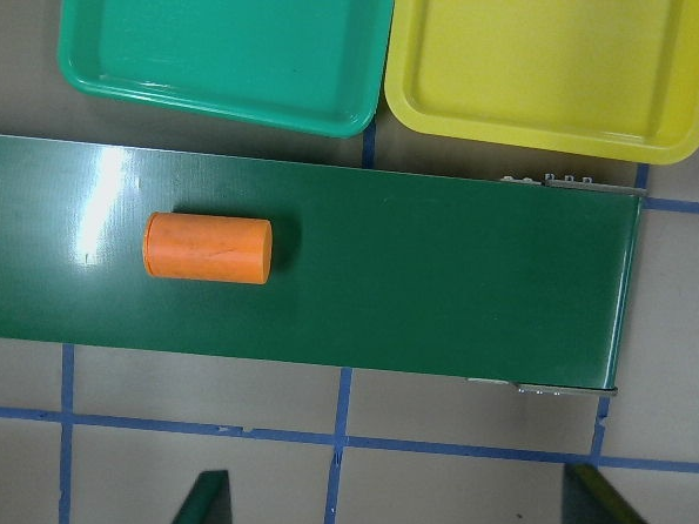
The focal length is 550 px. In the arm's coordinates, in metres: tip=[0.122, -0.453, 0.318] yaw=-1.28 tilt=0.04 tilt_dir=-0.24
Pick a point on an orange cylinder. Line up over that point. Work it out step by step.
Orange cylinder: at (194, 247)
Where the gripper would land: (362, 333)
Gap right in the picture ≈ -0.115 m
Gap up in the picture ≈ 0.069 m
Picture right, in the arm's axes = (cos(yaw), sin(yaw)) = (cos(-1.28), sin(-1.28)) = (0.287, -0.958)
Picture up, in the arm's axes = (-sin(yaw), cos(yaw)) = (0.958, 0.287)
Move = gap right · picture right + gap up · picture up = -0.115 · (0.287, -0.958) + 0.069 · (0.958, 0.287) = (0.033, 0.130) m
New position = tip + move = (0.122, -0.453) + (0.033, 0.130) = (0.155, -0.323) m
Length of the move = √(0.033² + 0.130²) = 0.134 m
Lined up before moving (within 0.02 m)? 0.134 ≥ 0.02, so no
